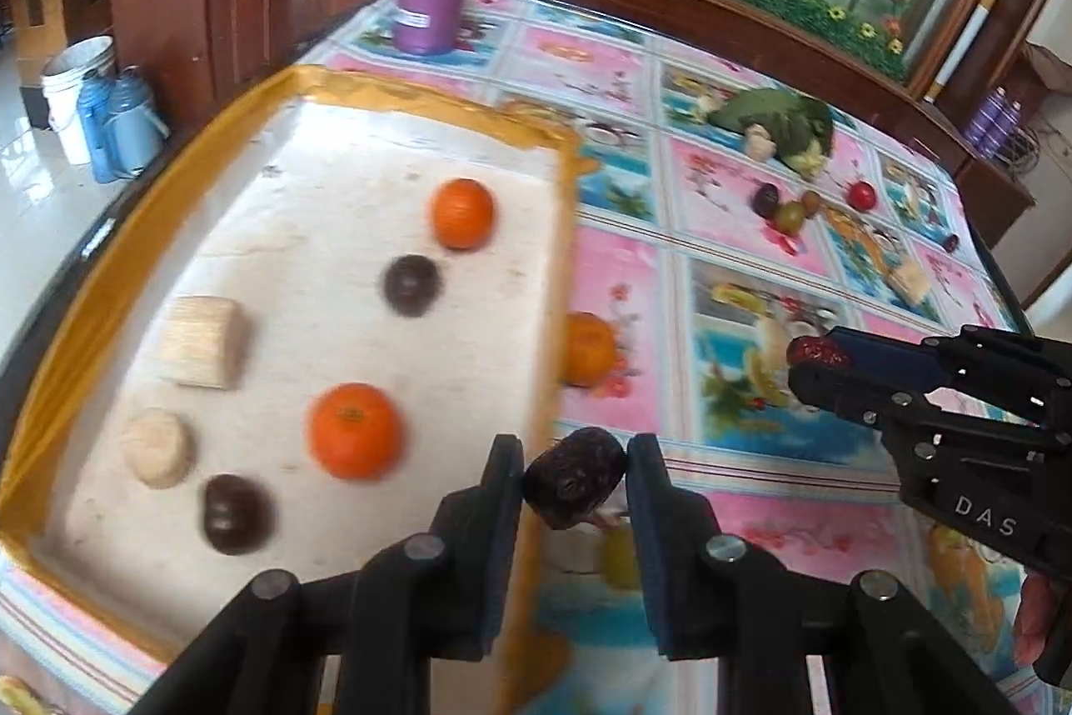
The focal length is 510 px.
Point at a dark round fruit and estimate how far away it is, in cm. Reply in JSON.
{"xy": [581, 471], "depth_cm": 11.1}
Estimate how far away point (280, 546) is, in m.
0.146
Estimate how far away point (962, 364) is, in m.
0.161
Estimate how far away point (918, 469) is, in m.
0.115
